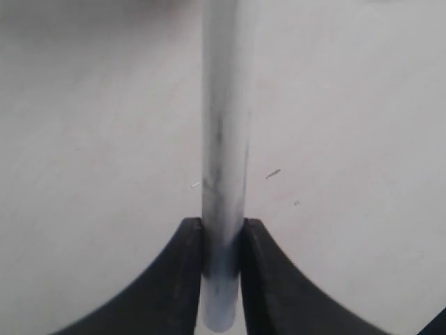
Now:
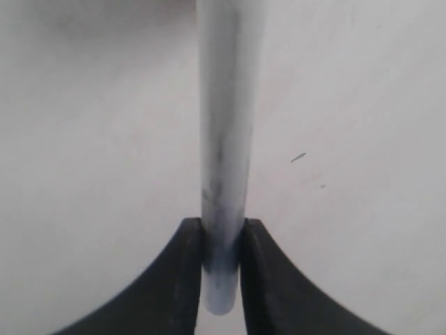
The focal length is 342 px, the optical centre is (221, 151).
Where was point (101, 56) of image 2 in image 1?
[64, 59]
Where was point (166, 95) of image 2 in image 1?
[137, 106]
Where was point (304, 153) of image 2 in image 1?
[279, 170]
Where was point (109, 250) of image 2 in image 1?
[66, 273]
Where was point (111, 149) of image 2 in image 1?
[72, 162]
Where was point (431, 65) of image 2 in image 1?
[400, 87]
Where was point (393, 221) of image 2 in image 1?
[360, 237]
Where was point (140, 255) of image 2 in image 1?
[102, 277]
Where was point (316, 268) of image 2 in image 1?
hidden
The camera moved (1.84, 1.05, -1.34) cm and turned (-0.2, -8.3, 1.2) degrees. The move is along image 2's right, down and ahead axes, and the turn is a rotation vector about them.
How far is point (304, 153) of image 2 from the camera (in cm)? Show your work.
In image 1: (279, 170)
Lens distortion: small
Without the rotation = (279, 170) rotated by (0.2, 8.3, -1.2) degrees = (332, 168)
Disparity in x = 332 - 304 = 28 px
Pixels from centre = 332 - 221 = 111 px
Depth = (focal length * move right - pixels from centre * move ahead) / disparity = (342 * 1.84 - 111 * (-1.34)) / 28 = (629.28 - (-148.74)) / 28 = 778.02 / 28 = 27.8 cm
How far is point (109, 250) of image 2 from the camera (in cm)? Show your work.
In image 1: (66, 273)
Lens distortion: small
Without the rotation = (66, 273) rotated by (0.2, 8.3, -1.2) degrees = (125, 268)
Disparity in y = 268 - 250 = 18 px
Pixels from centre = 268 - 151 = 117 px
Depth = (focal length * move down - pixels from centre * move ahead) / disparity = (342 * 1.05 - 117 * (-1.34)) / 18 = (359.1 - (-156.78)) / 18 = 515.88 / 18 = 28.7 cm
